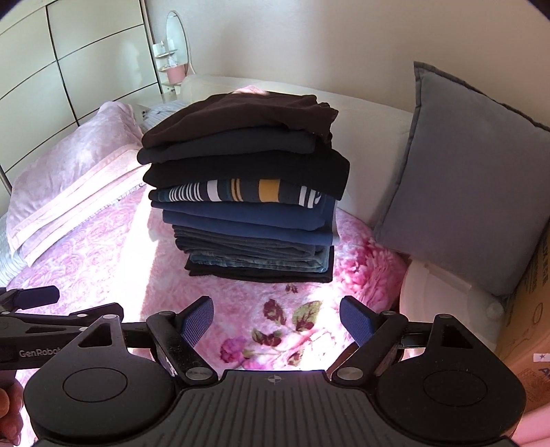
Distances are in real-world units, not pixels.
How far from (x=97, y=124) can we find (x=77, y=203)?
374 mm

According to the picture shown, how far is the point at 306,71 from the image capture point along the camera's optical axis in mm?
704

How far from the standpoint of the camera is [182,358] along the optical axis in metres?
0.064

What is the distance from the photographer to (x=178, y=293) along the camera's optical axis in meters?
0.565

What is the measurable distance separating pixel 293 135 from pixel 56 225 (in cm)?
95.6

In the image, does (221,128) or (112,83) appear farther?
(112,83)

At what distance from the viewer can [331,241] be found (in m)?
0.447

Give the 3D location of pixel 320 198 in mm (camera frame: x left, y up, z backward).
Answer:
(-77, 66, -413)

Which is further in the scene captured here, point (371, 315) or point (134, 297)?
point (134, 297)

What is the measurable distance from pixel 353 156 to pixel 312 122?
285 mm

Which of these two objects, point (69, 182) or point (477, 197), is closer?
point (477, 197)

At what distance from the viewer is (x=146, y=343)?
0.076m

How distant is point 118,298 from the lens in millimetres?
582

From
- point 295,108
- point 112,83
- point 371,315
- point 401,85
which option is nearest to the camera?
point 371,315

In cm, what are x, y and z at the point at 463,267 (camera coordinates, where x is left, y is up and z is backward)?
(-38.2, -5.7, -40.9)

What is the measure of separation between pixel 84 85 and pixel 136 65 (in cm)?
48.4

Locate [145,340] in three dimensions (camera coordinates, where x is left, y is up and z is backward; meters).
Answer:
(0.044, -0.035, -0.076)

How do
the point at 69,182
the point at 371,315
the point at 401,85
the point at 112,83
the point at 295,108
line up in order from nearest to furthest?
1. the point at 371,315
2. the point at 295,108
3. the point at 401,85
4. the point at 69,182
5. the point at 112,83

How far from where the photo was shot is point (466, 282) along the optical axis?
16.92 inches

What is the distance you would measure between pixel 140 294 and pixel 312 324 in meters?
0.429

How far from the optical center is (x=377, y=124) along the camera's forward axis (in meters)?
0.509

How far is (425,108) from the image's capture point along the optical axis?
36.7 cm

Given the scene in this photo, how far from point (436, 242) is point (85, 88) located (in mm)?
2460
